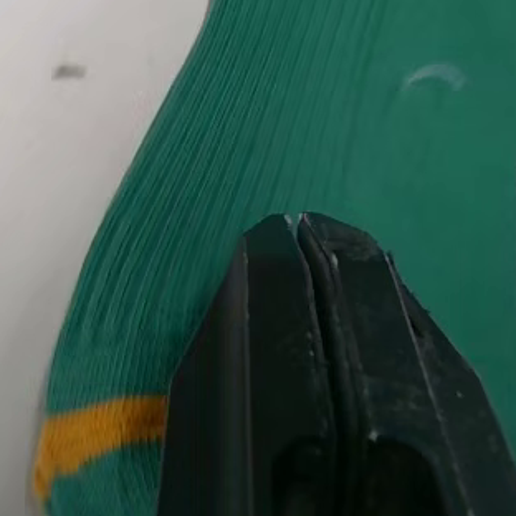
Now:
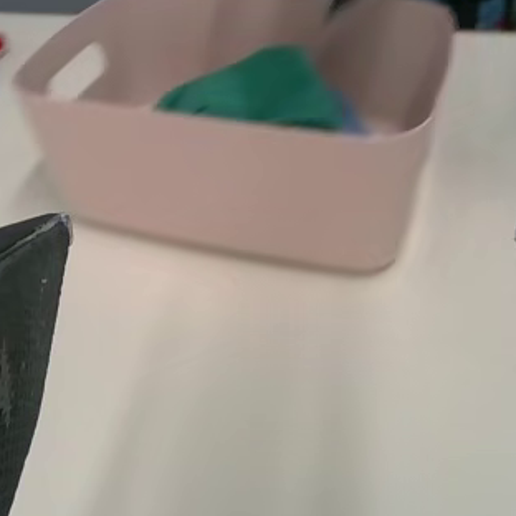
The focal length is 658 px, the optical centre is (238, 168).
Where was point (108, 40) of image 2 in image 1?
out of view
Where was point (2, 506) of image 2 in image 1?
on the gripper
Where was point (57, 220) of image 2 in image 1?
on the gripper
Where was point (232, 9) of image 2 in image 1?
out of view
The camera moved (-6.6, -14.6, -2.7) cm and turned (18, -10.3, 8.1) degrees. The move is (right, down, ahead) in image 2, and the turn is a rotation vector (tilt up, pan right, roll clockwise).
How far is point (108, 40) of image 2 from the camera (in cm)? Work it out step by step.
Match in image 1: out of view, so can't triangulate
Depth by eye ~ 47.3 cm
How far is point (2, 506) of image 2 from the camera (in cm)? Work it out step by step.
Match in image 1: it moves with the camera, so can't triangulate
Depth by eye ~ 7.1 cm
